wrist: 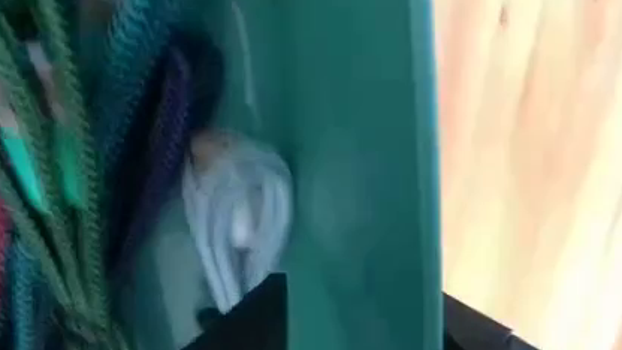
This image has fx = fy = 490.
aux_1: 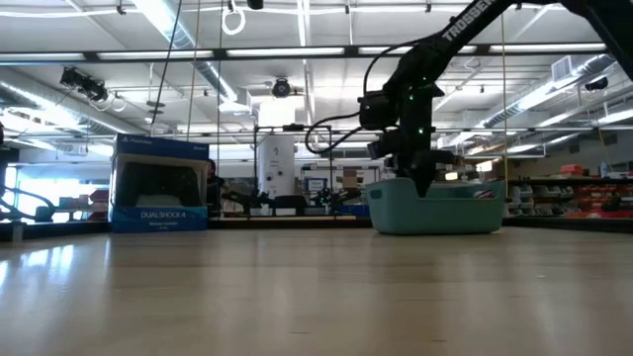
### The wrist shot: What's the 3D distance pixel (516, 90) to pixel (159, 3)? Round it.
around 0.11 m

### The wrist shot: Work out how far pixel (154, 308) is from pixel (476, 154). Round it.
around 0.11 m

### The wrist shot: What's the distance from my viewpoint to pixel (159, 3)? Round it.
around 0.12 m

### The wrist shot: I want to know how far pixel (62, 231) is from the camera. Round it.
around 0.12 m

